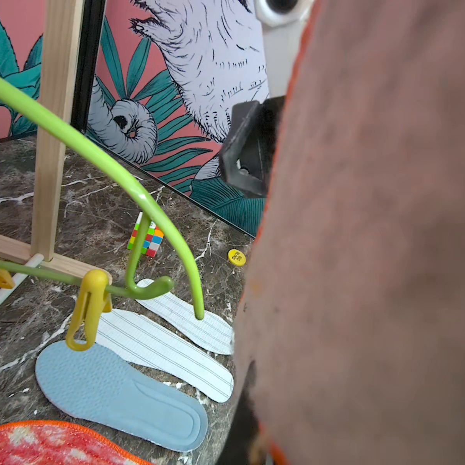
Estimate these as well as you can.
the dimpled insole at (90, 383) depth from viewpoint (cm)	35
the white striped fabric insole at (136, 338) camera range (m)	0.42
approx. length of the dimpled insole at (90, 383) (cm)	24
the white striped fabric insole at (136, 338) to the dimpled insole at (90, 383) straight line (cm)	8
